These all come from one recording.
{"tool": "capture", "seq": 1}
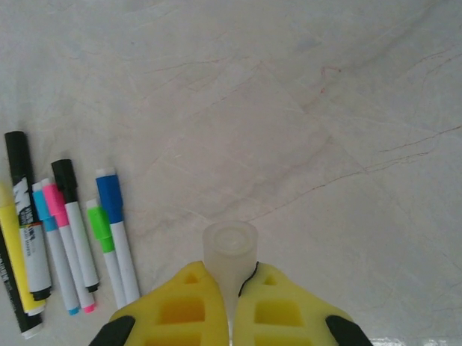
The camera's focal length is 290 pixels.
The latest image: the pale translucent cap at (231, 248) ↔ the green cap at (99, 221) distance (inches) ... 6.6
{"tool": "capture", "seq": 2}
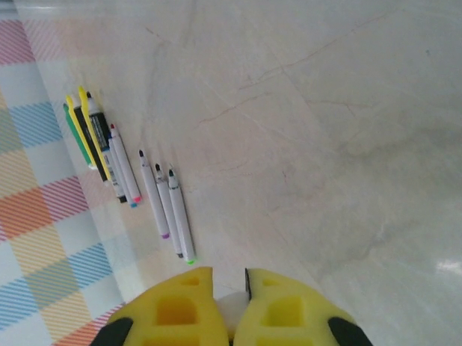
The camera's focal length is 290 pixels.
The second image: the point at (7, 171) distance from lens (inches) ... 23.6
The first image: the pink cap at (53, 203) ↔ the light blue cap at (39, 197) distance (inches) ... 0.8
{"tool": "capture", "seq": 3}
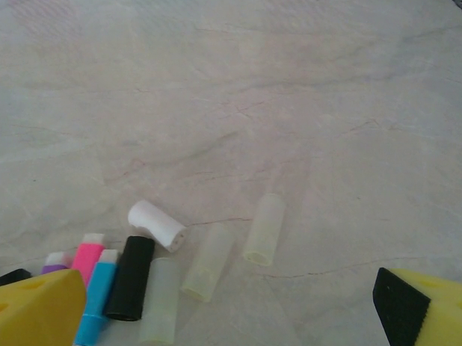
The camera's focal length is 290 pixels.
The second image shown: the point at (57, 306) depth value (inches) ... 25.8
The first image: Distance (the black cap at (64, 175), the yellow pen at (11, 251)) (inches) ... 3.8
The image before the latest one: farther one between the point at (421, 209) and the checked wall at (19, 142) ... checked wall at (19, 142)
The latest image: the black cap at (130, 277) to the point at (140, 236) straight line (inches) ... 0.9
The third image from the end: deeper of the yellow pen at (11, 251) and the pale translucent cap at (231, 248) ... yellow pen
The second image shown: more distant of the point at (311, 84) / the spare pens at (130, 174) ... spare pens at (130, 174)
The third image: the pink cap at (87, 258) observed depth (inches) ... 5.6
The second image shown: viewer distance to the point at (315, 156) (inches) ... 4.8
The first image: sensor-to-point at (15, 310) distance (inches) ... 10.1
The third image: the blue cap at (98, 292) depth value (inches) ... 5.2
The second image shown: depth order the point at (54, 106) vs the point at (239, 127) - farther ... point at (54, 106)
